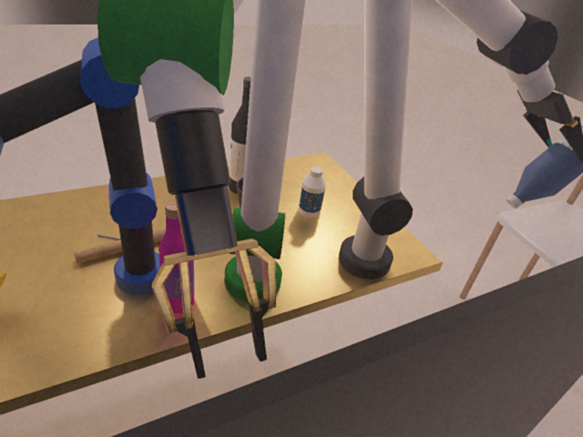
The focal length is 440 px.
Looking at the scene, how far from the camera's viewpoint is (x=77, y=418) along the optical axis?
1.338 meters

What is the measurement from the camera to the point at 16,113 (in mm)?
580

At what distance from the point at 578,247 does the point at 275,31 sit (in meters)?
1.493

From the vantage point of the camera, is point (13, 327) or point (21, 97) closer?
point (21, 97)

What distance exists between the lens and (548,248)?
155.8 centimetres

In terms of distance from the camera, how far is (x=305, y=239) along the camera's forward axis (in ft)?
3.433

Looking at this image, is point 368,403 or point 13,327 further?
point 13,327

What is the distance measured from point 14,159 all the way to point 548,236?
8.620 feet

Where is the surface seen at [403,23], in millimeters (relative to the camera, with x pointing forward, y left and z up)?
(650, -166, 291)

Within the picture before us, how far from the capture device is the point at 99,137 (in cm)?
270.4

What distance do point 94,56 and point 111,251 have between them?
45.3 centimetres

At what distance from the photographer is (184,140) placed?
1.221ft

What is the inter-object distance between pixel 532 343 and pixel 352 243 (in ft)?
1.702

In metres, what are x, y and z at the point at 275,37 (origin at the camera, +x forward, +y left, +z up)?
(0.616, 0.022, 0.255)

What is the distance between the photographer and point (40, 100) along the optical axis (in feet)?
1.920

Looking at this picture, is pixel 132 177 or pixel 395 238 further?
pixel 395 238

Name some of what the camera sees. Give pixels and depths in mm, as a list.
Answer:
- bottle (312, 193): 1076 mm

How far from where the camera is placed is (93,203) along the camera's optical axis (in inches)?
41.64
